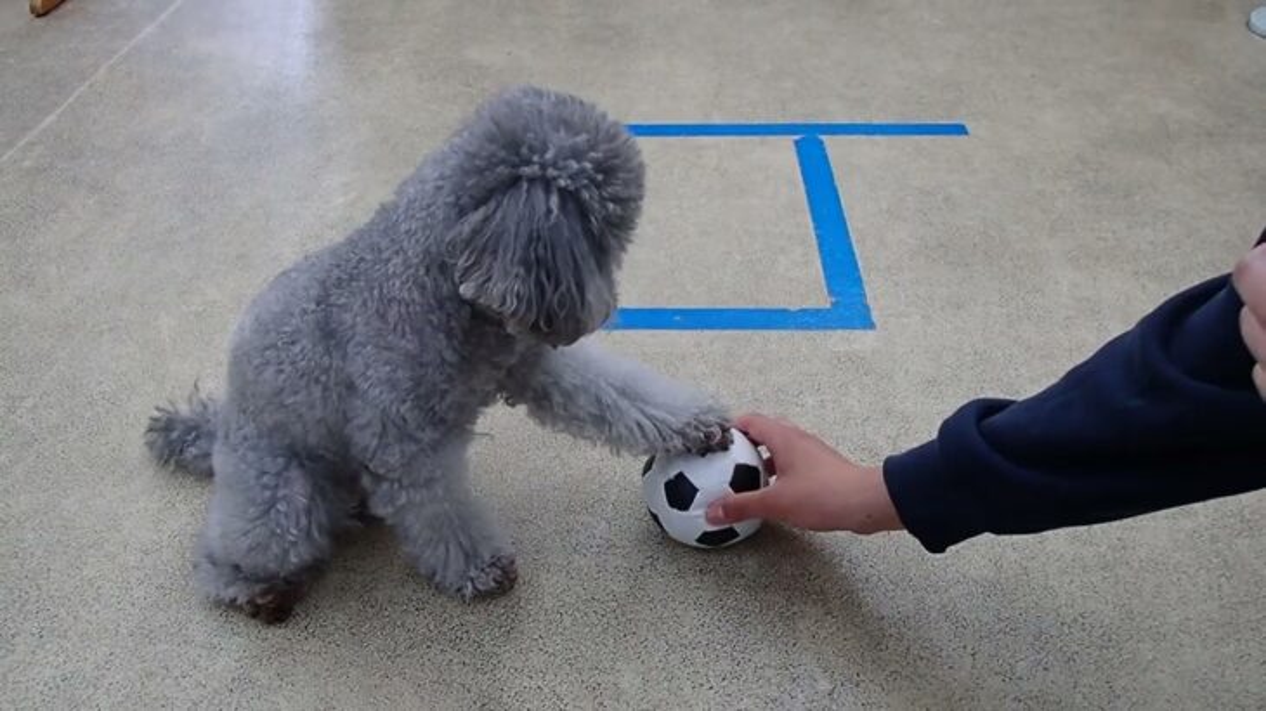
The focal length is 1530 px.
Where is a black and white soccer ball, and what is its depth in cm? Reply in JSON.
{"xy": [699, 489], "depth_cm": 121.6}
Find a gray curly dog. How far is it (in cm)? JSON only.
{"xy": [427, 358], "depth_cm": 111.1}
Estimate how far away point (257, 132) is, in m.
1.799
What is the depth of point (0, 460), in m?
1.344
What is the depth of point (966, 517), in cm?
105.2
